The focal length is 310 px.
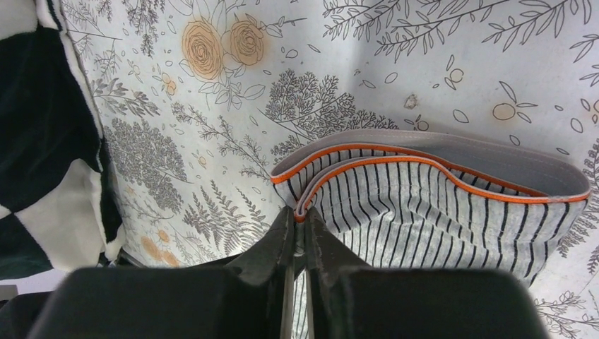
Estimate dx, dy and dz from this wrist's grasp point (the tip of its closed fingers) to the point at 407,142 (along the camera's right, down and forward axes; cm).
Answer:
(5.5, -3.4, 0.8)

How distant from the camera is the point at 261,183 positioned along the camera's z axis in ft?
0.783

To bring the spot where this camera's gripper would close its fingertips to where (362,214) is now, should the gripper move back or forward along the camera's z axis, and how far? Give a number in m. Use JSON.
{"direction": "forward", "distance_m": 0.023}

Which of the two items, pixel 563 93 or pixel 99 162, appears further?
pixel 99 162

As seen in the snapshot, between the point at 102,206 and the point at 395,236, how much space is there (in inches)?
13.74

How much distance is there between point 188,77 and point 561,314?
277mm

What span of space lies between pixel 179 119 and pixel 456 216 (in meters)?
0.219

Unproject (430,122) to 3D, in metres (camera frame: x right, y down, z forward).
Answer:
(0.065, -0.026, 0.155)

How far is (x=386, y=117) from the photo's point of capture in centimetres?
16.5

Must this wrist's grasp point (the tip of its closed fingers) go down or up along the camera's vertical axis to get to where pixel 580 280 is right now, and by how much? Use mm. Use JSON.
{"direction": "down", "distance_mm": 35}

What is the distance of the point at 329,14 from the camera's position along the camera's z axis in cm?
15.6

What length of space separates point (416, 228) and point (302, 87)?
0.343 feet

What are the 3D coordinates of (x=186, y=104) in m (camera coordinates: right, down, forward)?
(-0.093, -0.055, 0.244)

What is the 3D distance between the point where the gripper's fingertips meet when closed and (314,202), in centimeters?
0.8

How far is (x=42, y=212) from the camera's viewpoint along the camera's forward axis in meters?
0.305

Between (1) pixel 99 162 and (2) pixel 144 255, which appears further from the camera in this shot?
(2) pixel 144 255

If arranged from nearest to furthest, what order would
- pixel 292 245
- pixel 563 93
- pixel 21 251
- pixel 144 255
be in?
pixel 292 245 < pixel 563 93 < pixel 21 251 < pixel 144 255

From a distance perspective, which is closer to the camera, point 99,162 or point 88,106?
point 88,106

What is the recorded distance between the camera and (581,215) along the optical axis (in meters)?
0.138

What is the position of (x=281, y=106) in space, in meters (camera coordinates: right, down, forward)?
(-0.014, -0.043, 0.197)

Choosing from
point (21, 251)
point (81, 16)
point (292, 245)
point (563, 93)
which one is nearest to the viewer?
point (292, 245)

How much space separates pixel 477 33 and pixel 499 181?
0.218ft

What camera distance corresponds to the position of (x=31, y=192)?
0.951ft

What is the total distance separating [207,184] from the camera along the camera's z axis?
277 mm

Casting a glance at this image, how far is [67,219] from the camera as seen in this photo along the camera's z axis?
34.1 centimetres

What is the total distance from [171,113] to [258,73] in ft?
0.344

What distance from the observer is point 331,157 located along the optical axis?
0.155m
